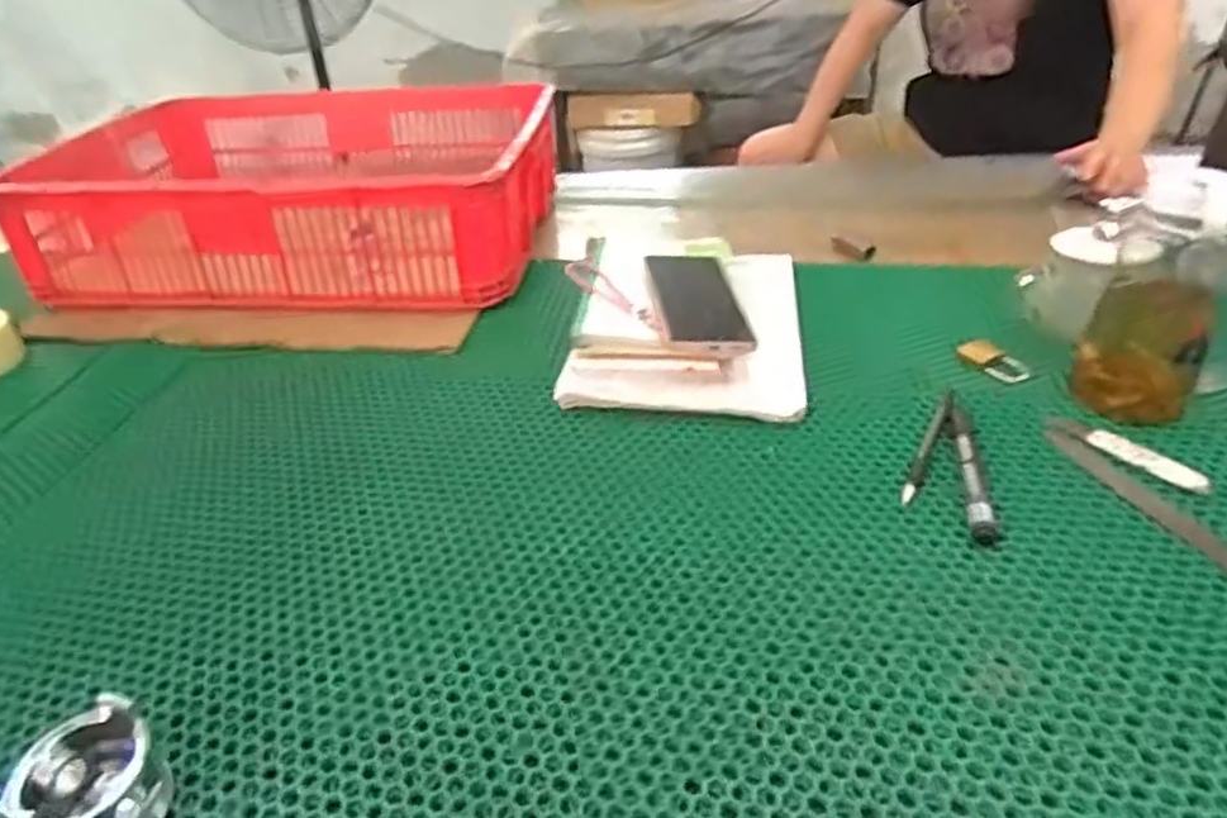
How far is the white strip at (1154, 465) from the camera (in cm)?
56.6
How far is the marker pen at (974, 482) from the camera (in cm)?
55.9
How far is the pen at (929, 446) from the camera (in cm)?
60.0
